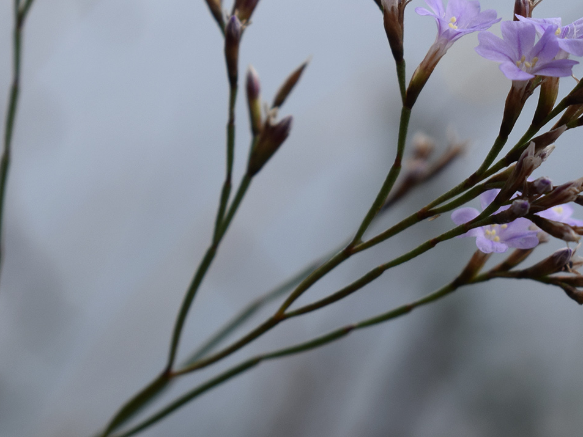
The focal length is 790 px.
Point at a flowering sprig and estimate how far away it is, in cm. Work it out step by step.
Location: (448, 32)
Endpoints: (407, 102), (469, 0)
Span in the image = √((469 - 407)² + (102 - 0)²) = 119 px
Real span ≈ 1.2 cm
Distance from the camera = focal length · real span / span in the image = 790 · 1.2 / 119 = 8.0 cm
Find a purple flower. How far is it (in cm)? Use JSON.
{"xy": [524, 52], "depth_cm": 7.1}
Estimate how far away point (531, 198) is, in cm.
7.0
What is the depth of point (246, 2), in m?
0.09
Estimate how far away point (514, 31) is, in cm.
7.1
